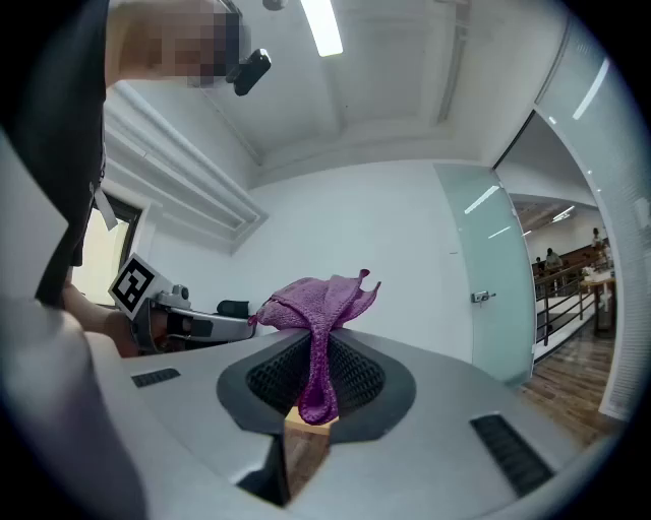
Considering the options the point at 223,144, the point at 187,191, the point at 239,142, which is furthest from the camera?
the point at 239,142

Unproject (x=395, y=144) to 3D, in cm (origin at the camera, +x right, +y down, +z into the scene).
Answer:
(101.0, -157.7, 177.2)

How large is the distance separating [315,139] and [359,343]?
109.04 inches

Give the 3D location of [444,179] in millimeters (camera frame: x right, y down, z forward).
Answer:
(1349, -863, 1353)

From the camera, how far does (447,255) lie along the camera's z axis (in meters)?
1.183

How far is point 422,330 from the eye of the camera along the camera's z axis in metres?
1.084

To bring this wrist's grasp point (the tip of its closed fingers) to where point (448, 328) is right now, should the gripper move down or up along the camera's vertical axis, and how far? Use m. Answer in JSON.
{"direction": "down", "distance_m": 0.566}

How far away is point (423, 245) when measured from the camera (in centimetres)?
126.5

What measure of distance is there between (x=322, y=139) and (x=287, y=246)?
1.819 m

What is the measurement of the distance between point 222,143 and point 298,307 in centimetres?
245.4

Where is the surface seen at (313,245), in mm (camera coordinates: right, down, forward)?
(-98, -106, 1505)

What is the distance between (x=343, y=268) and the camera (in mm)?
1381

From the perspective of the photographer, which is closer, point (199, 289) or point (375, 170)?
point (199, 289)

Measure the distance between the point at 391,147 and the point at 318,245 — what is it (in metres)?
1.731

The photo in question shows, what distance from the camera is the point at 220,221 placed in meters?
1.591

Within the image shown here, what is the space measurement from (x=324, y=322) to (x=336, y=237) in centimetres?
139.8

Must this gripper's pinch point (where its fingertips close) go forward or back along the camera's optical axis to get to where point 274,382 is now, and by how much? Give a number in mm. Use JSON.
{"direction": "back", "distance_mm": 40}

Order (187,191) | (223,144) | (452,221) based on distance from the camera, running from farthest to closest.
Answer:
1. (223,144)
2. (452,221)
3. (187,191)

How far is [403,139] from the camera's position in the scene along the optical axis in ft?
5.810

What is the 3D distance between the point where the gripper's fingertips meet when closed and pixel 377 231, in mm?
1419

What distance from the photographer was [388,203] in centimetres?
144.0

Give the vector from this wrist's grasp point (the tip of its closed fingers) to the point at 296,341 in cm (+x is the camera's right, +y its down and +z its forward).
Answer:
(-0.9, -0.1, -2.2)

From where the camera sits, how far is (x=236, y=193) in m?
1.323

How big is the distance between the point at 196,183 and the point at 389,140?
7.955 ft

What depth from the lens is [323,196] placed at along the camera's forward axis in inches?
64.28

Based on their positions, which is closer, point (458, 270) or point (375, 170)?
point (458, 270)

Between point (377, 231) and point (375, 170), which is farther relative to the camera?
point (375, 170)
